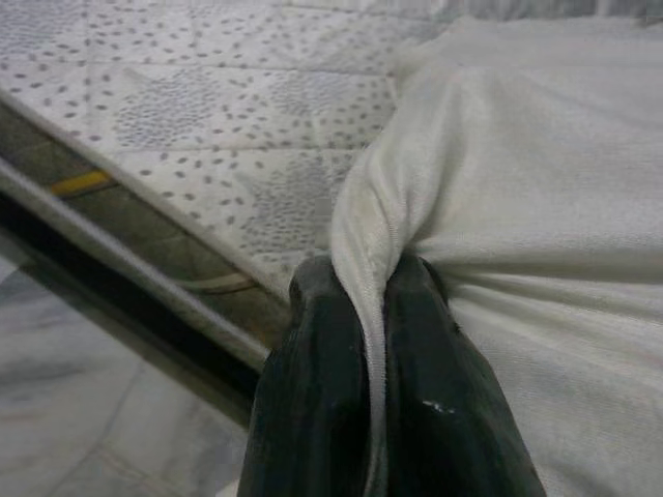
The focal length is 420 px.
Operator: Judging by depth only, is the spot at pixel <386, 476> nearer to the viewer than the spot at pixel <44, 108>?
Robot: yes
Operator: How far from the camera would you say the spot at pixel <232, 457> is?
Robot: roughly 25.3 in
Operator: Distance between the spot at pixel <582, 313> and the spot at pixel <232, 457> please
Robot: roughly 26.5 in
